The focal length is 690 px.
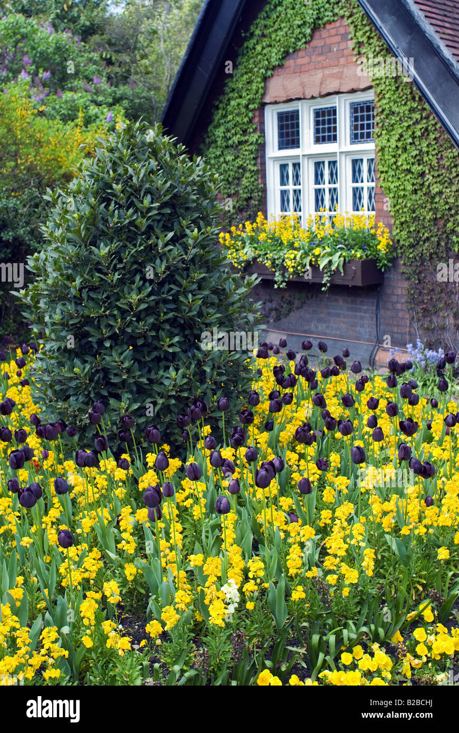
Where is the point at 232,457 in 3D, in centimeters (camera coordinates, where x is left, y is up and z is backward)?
(-2, -57, -436)

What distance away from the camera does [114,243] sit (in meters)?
4.93

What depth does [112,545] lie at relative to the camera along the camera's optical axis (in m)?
3.81

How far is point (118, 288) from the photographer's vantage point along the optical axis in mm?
4930

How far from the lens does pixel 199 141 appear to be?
1198cm

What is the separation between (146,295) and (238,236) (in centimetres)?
646

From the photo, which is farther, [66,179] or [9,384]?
[66,179]

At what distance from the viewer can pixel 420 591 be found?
3.56 m

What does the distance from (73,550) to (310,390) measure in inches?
113

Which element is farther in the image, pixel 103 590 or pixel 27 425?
pixel 27 425

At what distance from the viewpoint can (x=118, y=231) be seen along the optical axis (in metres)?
5.04

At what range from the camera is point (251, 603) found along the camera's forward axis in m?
3.07

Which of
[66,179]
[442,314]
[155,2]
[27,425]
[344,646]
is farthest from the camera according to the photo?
[155,2]

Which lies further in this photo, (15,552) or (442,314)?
(442,314)

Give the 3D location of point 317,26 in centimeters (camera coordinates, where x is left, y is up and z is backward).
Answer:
(-124, 477, -971)

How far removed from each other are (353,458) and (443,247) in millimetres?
5421

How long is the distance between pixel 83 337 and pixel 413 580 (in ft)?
9.35

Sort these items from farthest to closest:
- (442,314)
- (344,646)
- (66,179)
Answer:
(66,179)
(442,314)
(344,646)

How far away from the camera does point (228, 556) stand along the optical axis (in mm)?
3217

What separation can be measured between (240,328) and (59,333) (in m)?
1.43

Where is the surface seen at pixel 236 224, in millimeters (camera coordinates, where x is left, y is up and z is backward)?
(-120, 2377, -11625)

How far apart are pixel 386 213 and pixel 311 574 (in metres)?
6.90

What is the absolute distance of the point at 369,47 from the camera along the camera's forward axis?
903 centimetres
